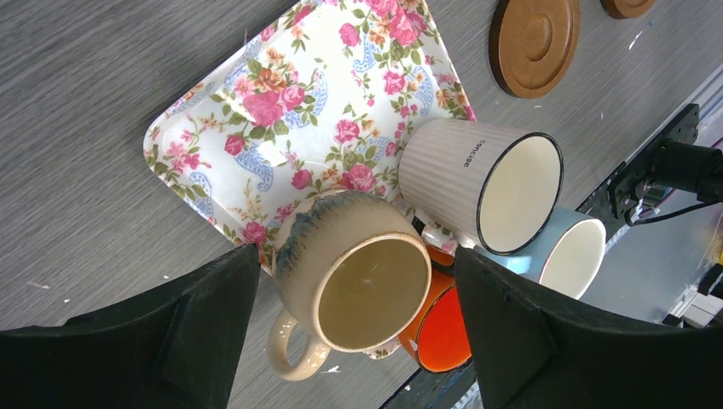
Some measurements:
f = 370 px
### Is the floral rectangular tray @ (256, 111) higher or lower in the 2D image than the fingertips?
higher

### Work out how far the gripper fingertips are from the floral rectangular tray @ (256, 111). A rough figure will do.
14 cm

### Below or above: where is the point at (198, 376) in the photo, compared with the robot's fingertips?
below

